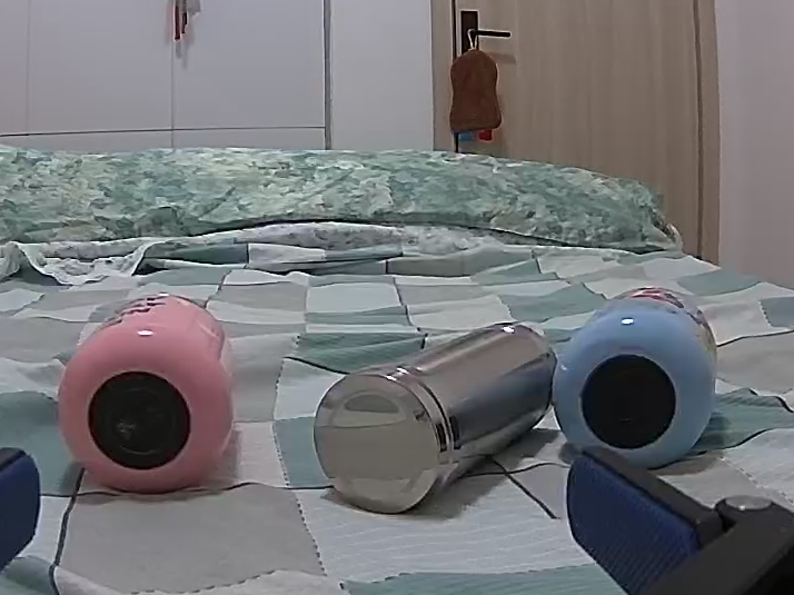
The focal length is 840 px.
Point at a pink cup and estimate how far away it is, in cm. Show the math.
Location: (145, 398)
Endpoints: (59, 393), (232, 393)
Apparent size = 232 - 59 = 173 px
Physical size ≈ 7.8 cm
Distance = focal length · physical size / apparent size = 840 · 7.8 / 173 = 37.9 cm
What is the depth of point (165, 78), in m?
2.285
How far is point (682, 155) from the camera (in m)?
2.381
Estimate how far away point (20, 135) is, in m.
2.278
